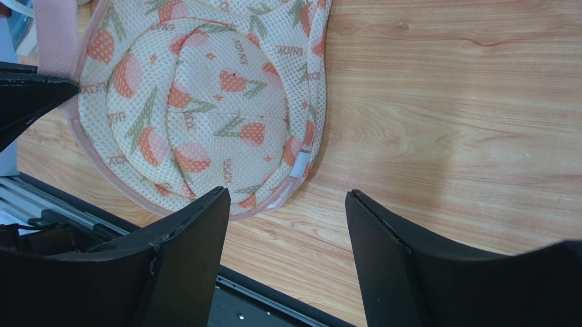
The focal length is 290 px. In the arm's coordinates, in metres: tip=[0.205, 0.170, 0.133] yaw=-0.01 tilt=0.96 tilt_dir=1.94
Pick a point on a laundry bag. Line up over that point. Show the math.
Laundry bag: at (194, 112)
Where the gripper would land: (353, 179)
Gap right in the picture ≈ -0.081 m
Gap up in the picture ≈ 0.051 m
Picture right, in the arm's axes = (cos(yaw), sin(yaw)) = (cos(-0.01), sin(-0.01)) = (1.000, -0.010)
Picture up, in the arm's axes = (-sin(yaw), cos(yaw)) = (0.010, 1.000)
Move = gap right * picture right + gap up * picture up = -0.081 * (1.000, -0.010) + 0.051 * (0.010, 1.000) = (-0.080, 0.052) m
New position = tip + move = (0.205, 0.170) + (-0.080, 0.052) = (0.125, 0.222) m
Length of the move = sqrt((-0.080)^2 + 0.052^2) = 0.095 m
Lined up already (within 0.02 m)? 0.095 >= 0.02, so no
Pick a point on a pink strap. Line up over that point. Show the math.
Pink strap: at (47, 16)
Where the gripper would land: (353, 179)
Gap right in the picture ≈ -0.133 m
Gap up in the picture ≈ 0.104 m
Picture right, in the arm's axes = (cos(yaw), sin(yaw)) = (cos(-0.01), sin(-0.01)) = (1.000, -0.010)
Picture up, in the arm's axes = (-sin(yaw), cos(yaw)) = (0.010, 1.000)
Move = gap right * picture right + gap up * picture up = -0.133 * (1.000, -0.010) + 0.104 * (0.010, 1.000) = (-0.132, 0.105) m
New position = tip + move = (0.205, 0.170) + (-0.132, 0.105) = (0.073, 0.275) m
Length of the move = sqrt((-0.132)^2 + 0.105^2) = 0.169 m
Lined up already (within 0.02 m)? 0.169 >= 0.02, so no
